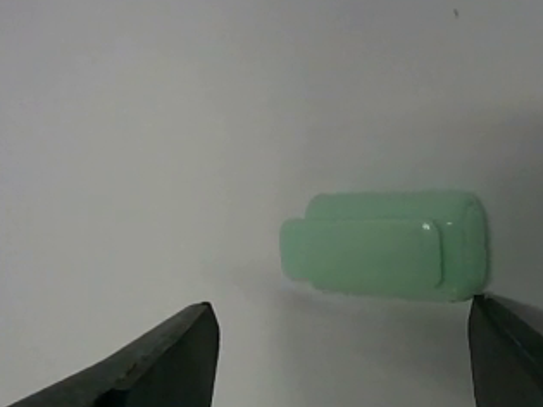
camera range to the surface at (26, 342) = 263 millimetres
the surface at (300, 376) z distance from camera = 180 millimetres
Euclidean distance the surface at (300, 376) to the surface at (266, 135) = 64 millimetres
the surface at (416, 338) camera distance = 156 millimetres
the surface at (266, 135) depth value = 177 millimetres
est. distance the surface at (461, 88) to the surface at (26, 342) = 193 millimetres
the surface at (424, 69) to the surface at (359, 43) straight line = 18 millimetres
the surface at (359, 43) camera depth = 156 millimetres
